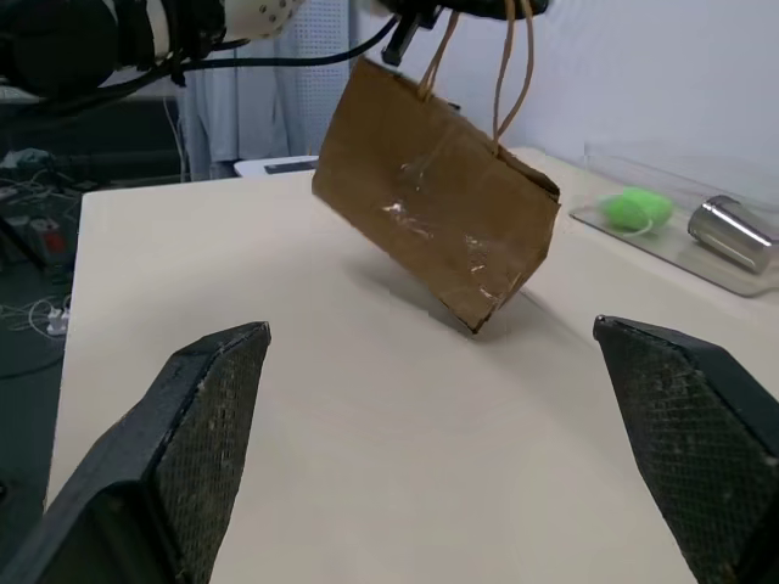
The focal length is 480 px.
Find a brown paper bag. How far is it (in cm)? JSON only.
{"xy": [429, 187], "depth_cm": 37.6}
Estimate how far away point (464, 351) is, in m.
0.381
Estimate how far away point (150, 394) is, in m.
0.068
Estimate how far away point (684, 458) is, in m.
0.072
